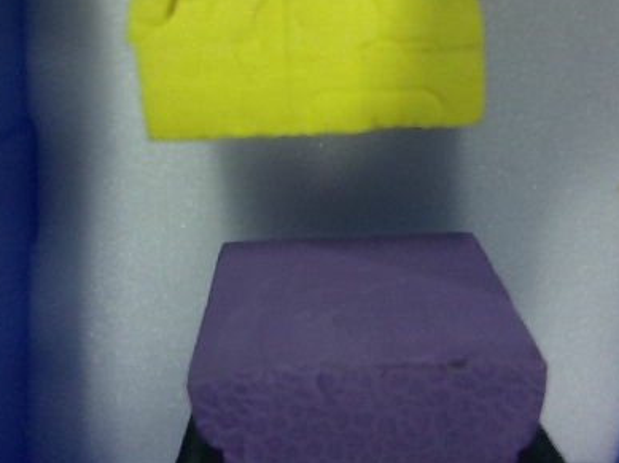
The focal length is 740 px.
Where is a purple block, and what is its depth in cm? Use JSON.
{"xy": [366, 377], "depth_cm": 12.8}
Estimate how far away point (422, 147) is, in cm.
21.9
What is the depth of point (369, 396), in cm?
12.9
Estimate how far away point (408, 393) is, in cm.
12.9
